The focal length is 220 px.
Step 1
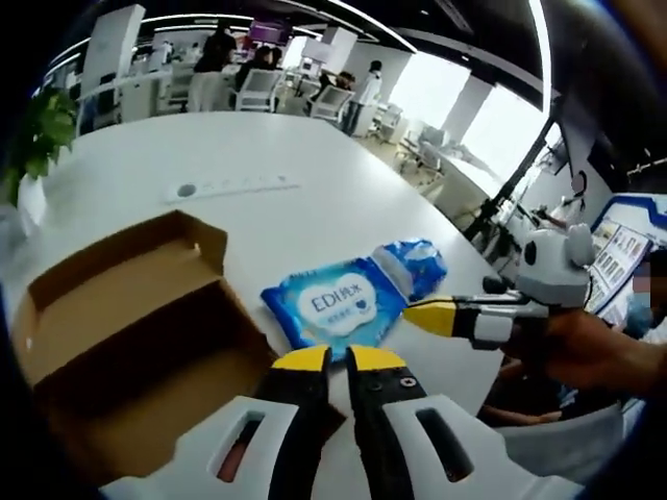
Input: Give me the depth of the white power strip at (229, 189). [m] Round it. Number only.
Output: 0.38
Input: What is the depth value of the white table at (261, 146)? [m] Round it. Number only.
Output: 0.55
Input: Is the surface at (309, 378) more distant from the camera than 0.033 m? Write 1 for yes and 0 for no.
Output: 1
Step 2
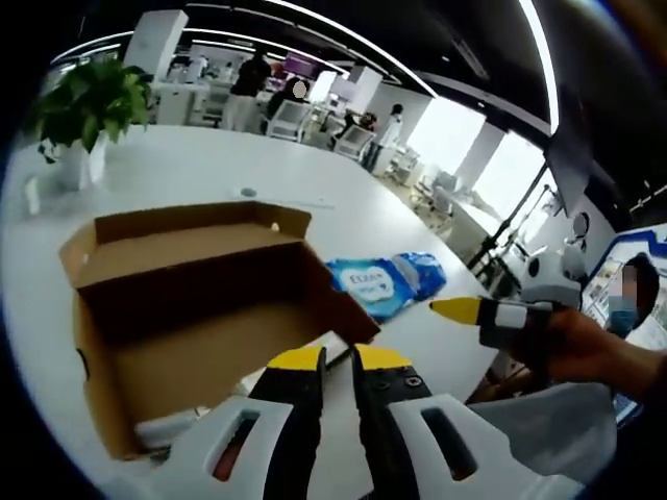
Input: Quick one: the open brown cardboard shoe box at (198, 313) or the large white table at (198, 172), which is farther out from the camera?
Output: large white table
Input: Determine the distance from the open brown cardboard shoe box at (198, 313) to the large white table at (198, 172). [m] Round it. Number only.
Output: 0.41
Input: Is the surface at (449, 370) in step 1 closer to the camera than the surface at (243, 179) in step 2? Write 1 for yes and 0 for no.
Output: 1
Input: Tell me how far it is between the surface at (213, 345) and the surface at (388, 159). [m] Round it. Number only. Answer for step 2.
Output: 4.29
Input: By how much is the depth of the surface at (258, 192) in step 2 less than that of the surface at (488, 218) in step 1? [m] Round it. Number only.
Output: 0.24
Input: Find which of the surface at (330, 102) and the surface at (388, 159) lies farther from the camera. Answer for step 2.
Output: surface at (388, 159)
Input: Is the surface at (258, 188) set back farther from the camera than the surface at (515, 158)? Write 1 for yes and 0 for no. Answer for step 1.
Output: 0
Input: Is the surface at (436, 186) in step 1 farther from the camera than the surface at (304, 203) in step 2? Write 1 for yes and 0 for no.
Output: 1
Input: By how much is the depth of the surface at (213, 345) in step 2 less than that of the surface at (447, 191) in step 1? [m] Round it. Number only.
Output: 2.00
